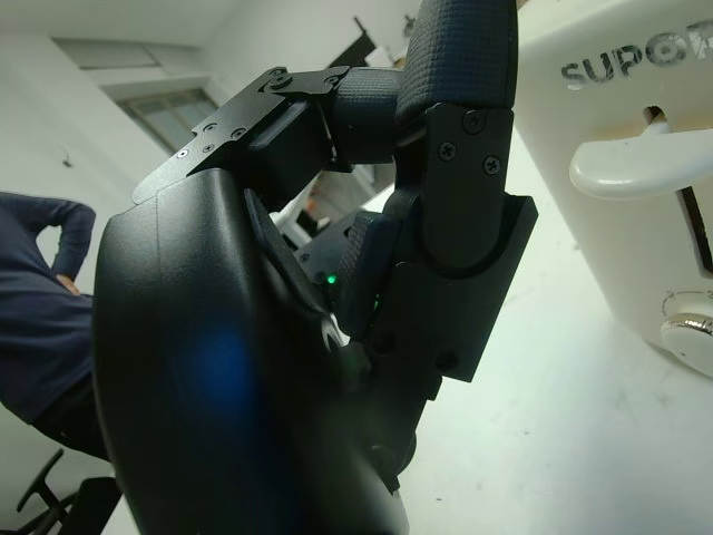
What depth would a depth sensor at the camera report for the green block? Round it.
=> I can't tell, because I don't see any green block.
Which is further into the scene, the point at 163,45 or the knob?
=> The point at 163,45
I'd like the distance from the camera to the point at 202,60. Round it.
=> Approx. 136 in
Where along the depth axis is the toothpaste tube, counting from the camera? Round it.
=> This image doesn't seem to have a toothpaste tube in it.
